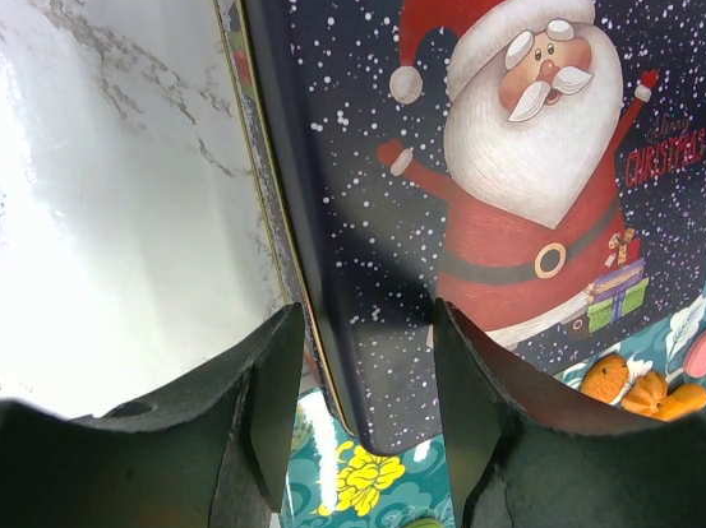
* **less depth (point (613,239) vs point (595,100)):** point (595,100)
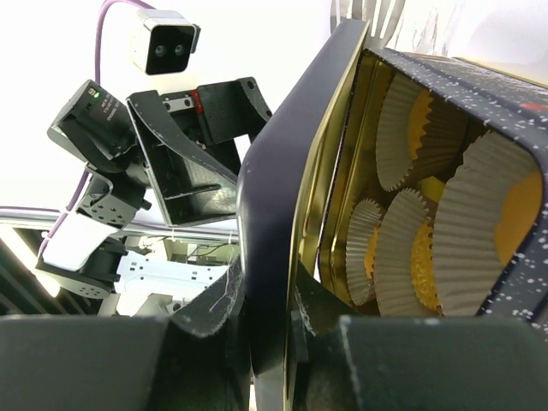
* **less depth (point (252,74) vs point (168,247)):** point (252,74)
